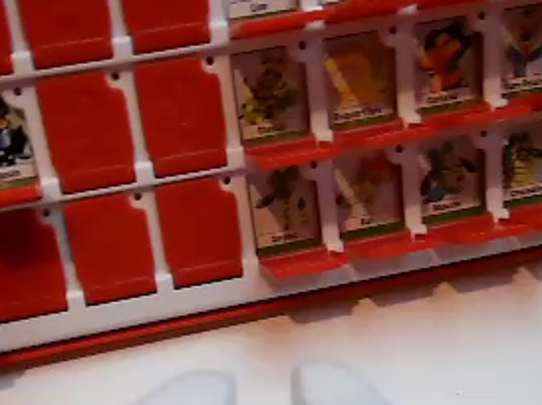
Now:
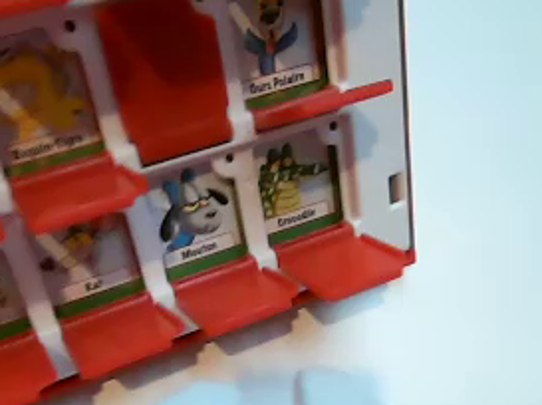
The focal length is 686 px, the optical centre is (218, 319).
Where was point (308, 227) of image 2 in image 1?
[535, 198]
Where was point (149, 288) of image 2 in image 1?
[408, 225]
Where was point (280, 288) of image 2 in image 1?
[510, 230]
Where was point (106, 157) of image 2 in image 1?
[397, 121]
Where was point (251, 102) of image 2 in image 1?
[505, 94]
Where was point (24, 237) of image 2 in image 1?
[331, 173]
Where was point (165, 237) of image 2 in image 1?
[424, 192]
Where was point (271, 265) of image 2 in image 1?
[503, 216]
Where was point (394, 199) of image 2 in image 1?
out of view
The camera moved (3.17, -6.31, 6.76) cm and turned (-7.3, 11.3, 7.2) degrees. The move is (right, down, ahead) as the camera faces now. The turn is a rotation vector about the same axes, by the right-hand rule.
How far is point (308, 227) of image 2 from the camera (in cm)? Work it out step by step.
Same point in image 1: (535, 198)
Lens distortion: small
Without the rotation = (535, 198) rotated by (7.3, -11.3, -7.2) degrees = (369, 87)
Parallax in y = 87 − 227 = -140 px
Pixels from centre = 87 − 319 = -232 px
Depth = (focal length × move down − pixels from centre × move ahead) / parallax = (686 × (-6.31) − (-232) × 6.76) / (-140) = (-4328.66 − (-1568.32)) / (-140) = -2760.34 / (-140) = 19.7 cm
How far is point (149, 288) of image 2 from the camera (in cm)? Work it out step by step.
Same point in image 1: (408, 225)
Lens distortion: small
Without the rotation = (408, 225) rotated by (7.3, -11.3, -7.2) degrees = (253, 124)
Parallax in y = 124 − 288 = -164 px
Pixels from centre = 124 − 319 = -195 px
Depth = (focal length × move down − pixels from centre × move ahead) / parallax = (686 × (-6.31) − (-195) × 6.76) / (-164) = (-4328.66 − (-1318.2)) / (-164) = -3010.46 / (-164) = 18.4 cm
